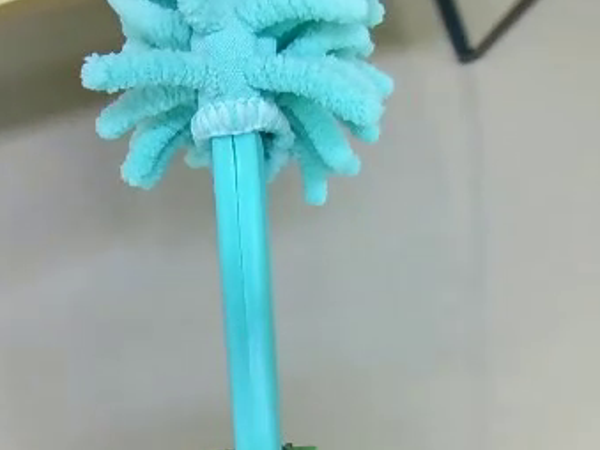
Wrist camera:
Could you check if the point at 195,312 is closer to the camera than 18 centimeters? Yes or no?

no

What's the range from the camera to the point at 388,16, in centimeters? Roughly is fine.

The point at 388,16 sits about 38 centimeters away.

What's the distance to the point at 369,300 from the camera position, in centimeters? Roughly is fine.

36 centimeters from the camera.

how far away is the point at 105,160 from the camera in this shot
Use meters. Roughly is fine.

Somewhere near 0.35 meters.

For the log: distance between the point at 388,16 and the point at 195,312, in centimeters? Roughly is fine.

My estimate is 21 centimeters.

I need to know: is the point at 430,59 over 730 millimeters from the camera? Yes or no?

no

